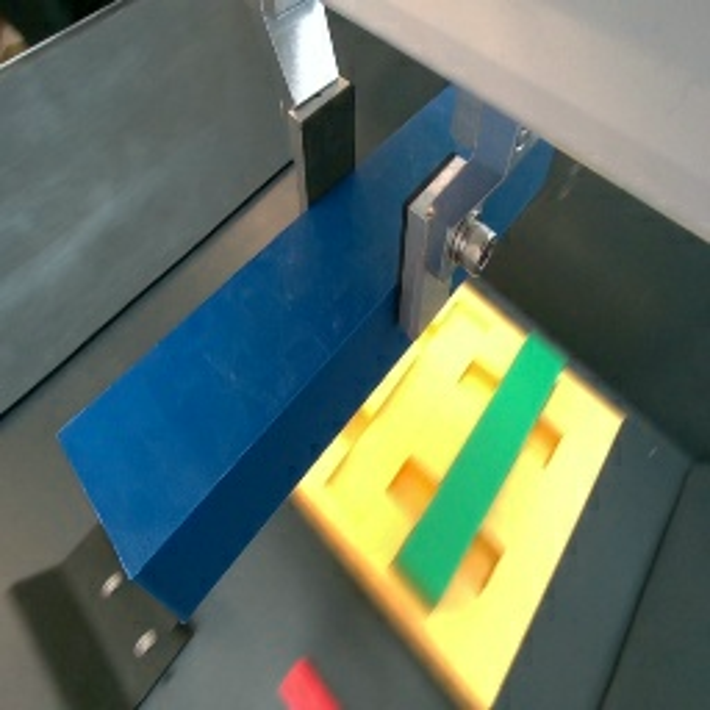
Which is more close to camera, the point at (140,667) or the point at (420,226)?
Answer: point at (420,226)
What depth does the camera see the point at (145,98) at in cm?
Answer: 49.9
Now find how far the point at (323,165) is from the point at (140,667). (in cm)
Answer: 35.0
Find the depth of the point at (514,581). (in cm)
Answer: 33.2
